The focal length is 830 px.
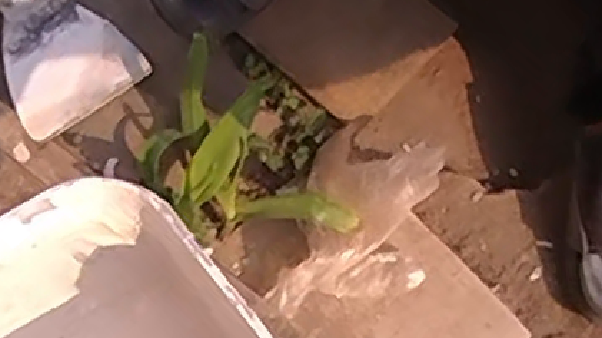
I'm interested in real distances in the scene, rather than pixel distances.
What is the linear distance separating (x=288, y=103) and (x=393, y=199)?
132 millimetres

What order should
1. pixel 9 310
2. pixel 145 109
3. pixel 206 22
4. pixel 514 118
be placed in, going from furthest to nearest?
pixel 514 118 > pixel 206 22 > pixel 145 109 > pixel 9 310

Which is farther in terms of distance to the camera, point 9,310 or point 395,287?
point 395,287

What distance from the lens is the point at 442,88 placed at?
69.0 cm

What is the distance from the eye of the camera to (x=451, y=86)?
69.3 cm

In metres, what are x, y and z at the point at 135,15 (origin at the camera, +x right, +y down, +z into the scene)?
(-0.128, -0.118, 0.638)

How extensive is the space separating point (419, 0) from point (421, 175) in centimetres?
16.9

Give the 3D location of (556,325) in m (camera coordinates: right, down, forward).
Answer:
(0.192, 0.118, 0.620)

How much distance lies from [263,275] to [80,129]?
0.171 m

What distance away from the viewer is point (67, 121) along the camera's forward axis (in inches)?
23.40

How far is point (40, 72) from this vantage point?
1.957ft

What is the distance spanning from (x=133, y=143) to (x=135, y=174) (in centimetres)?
2.2

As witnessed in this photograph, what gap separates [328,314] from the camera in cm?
61.4

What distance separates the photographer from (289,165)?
0.652m

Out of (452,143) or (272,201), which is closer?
(272,201)

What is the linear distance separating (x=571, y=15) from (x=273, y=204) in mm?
329

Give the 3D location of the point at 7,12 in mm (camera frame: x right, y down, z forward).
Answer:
(-212, -113, 602)

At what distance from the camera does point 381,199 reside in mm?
603

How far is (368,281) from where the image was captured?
61.3cm

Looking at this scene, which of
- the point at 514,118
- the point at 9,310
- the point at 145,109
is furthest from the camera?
the point at 514,118

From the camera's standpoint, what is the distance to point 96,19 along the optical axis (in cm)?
60.5

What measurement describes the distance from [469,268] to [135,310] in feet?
1.184

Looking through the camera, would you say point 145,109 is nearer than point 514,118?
Yes
